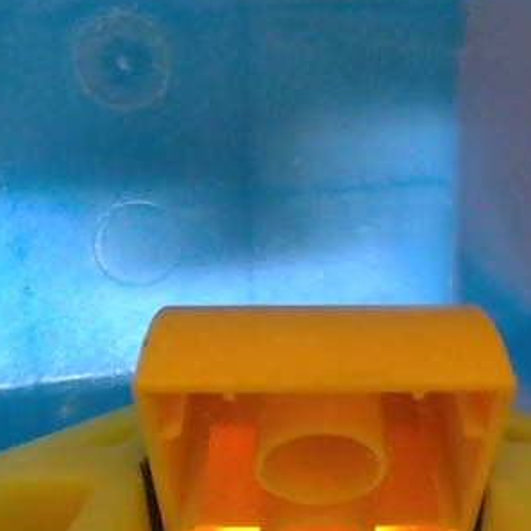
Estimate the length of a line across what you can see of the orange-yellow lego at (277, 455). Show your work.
Real span ≈ 3.3 cm
Endpoints: (149, 455), (497, 455)
Span in the image = 497 − 149 = 348 px
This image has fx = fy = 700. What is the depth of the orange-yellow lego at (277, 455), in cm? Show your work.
Depth = focal length × real span / span in the image = 700 × 3.3 / 348 = 6.6 cm
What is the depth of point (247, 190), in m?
0.13
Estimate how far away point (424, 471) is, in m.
0.07
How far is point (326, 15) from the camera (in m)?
0.12
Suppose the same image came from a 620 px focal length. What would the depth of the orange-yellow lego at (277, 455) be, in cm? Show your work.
Depth = focal length × real span / span in the image = 620 × 3.3 / 348 = 5.9 cm
